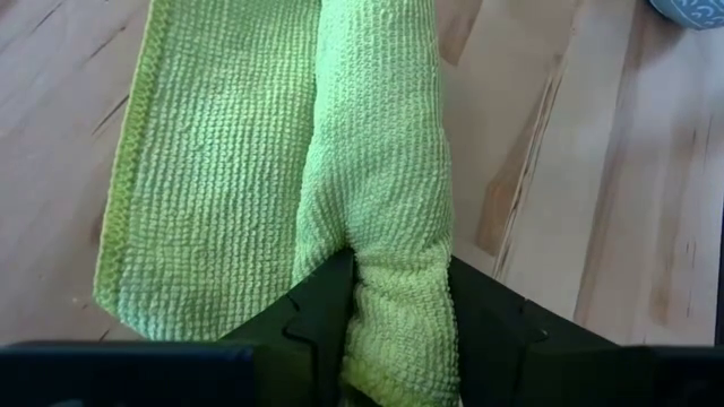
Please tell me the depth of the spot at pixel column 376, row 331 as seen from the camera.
9.0 centimeters
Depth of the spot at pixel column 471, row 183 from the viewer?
11.6 centimeters
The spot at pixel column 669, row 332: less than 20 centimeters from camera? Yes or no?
yes
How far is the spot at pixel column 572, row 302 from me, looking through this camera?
12.6 centimeters
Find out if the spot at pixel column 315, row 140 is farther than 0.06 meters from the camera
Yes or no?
yes
